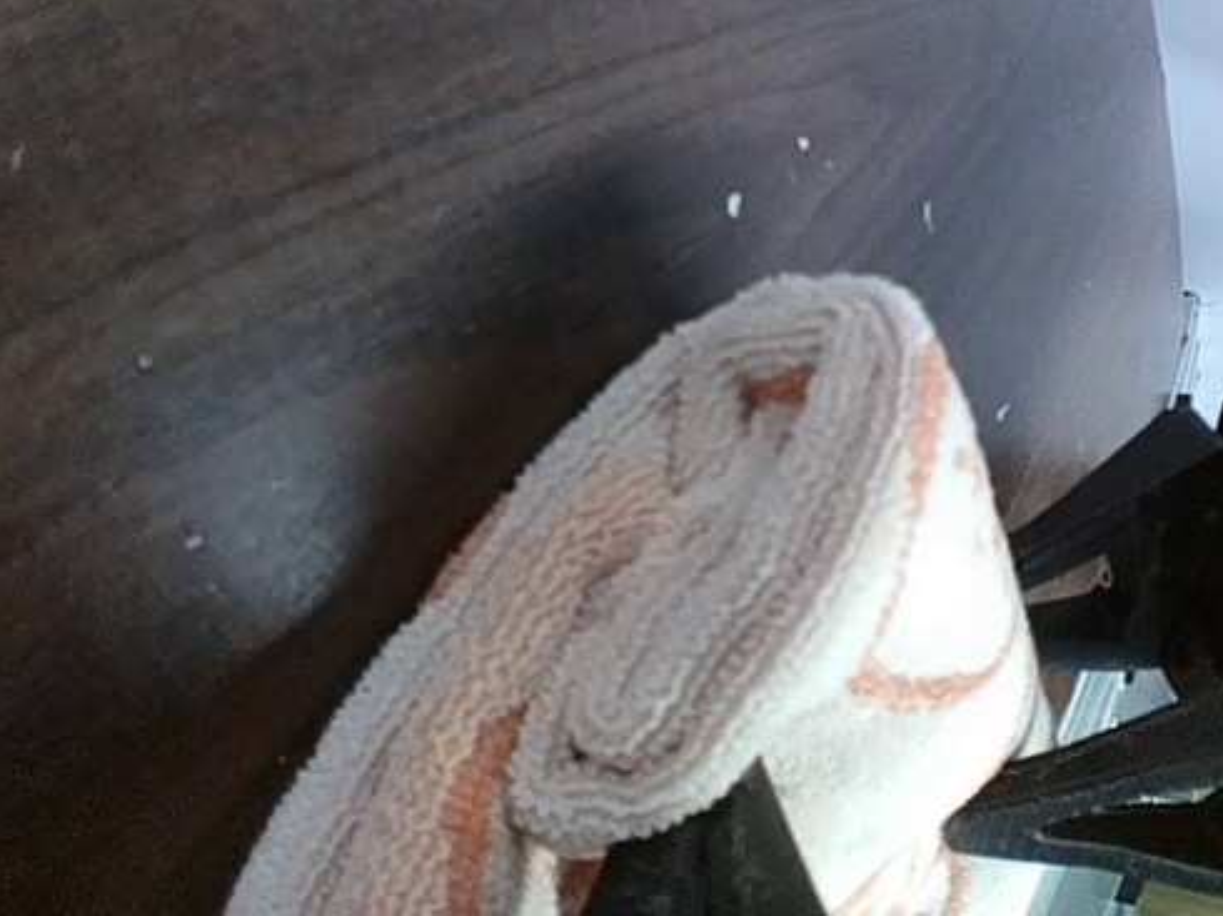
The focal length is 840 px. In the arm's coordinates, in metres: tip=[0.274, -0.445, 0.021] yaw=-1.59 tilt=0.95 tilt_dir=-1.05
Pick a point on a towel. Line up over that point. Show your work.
Towel: pixel (747, 565)
Spot straight below the gripper: (611, 740)
Error right in the image ~ -0.013 m, ignoring height (the point only appears right of the landing spot because of the viewpoint)
Error up in the image ~ 0.033 m
Image right, in the arm's axes = (cos(yaw), sin(yaw)) = (cos(-1.59), sin(-1.59)) = (-0.019, -1.000)
Image up, in the arm's axes = (-sin(yaw), cos(yaw)) = (1.000, -0.019)
Move = error right * image right + error up * image up = -0.013 * (-0.019, -1.000) + 0.033 * (1.000, -0.019) = (0.033, 0.012) m
Target = tip + move = (0.274, -0.445) + (0.033, 0.012) = (0.307, -0.433) m
Length of the move = sqrt(0.033**2 + 0.012**2) = 0.035 m
Lined up before the move (within 0.02 m)? 0.035 >= 0.02, so no
